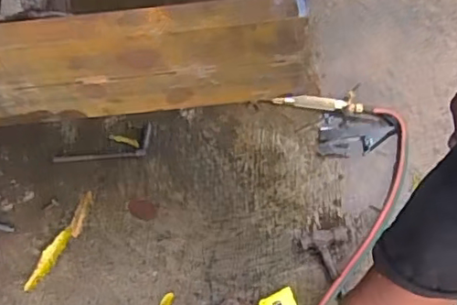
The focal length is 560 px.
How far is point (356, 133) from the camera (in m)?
1.363
